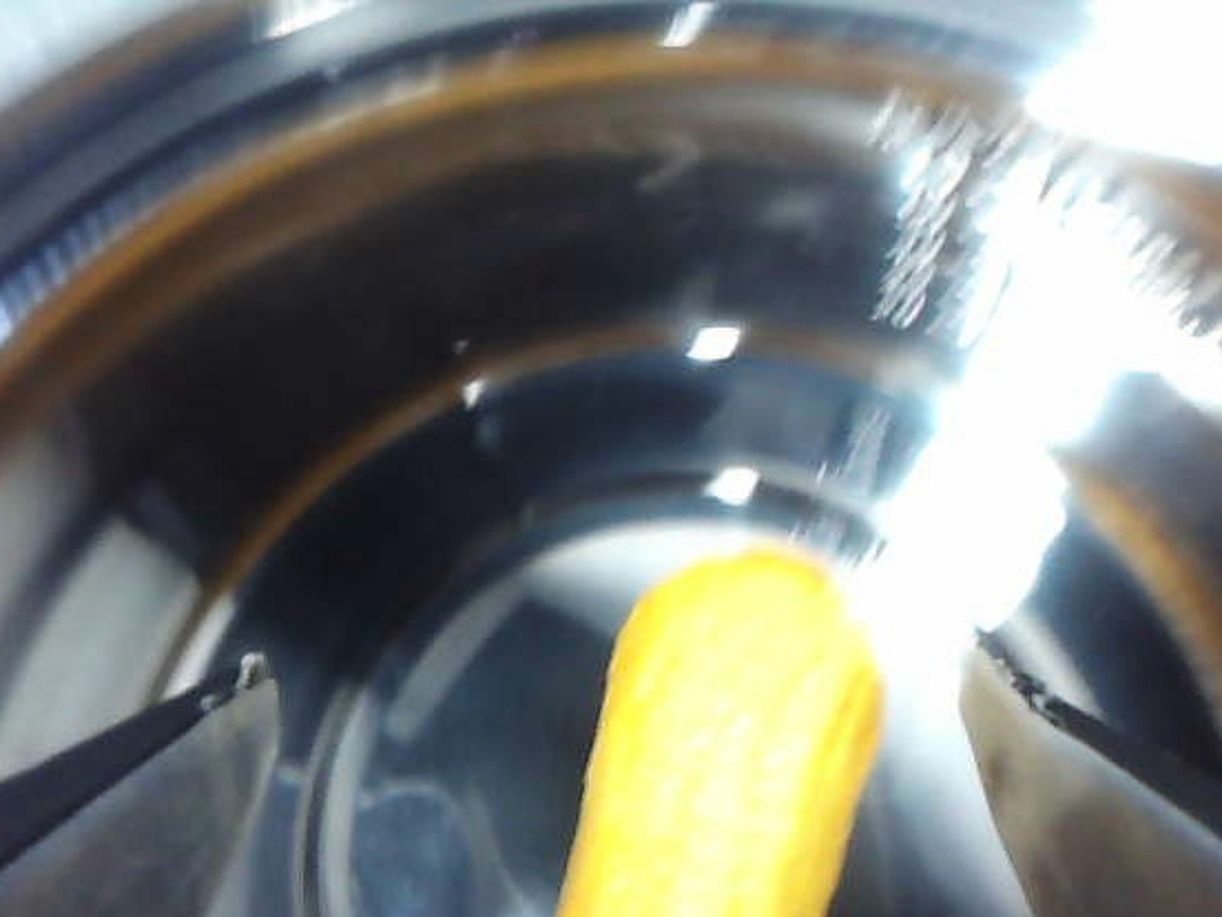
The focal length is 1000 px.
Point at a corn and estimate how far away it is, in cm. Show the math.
Position in the image: (720, 765)
Opposite edges: (587, 768), (851, 826)
Apparent size = √((851 − 587)² + (826 − 768)²) = 270 px
Real size ≈ 3.5 cm
Distance from the camera = focal length × real size / apparent size = 1000 × 3.5 / 270 = 13.0 cm
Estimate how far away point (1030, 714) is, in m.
0.114
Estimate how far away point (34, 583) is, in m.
0.140
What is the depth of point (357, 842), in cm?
18.7
